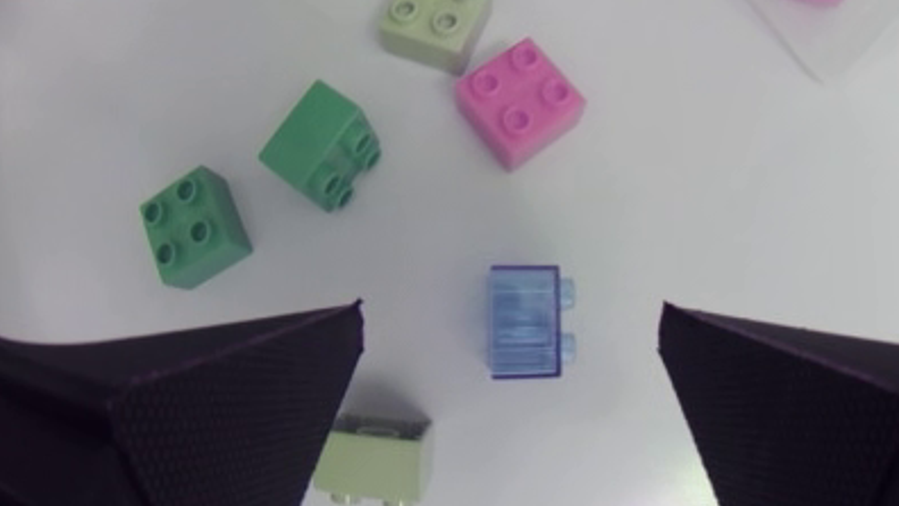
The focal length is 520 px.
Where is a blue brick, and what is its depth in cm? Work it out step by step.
Pixel: (527, 323)
Edge pixels: (527, 266), (527, 377)
Size in pixels = 377 - 266 = 111 px
True size ≈ 3.1 cm
Distance from the camera = focal length × true size / size in pixels = 520 × 3.1 / 111 = 14.5 cm
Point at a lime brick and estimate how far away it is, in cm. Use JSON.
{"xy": [373, 464], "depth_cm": 12.3}
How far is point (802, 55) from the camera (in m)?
0.201
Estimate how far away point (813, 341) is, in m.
0.063
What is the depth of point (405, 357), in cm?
16.1
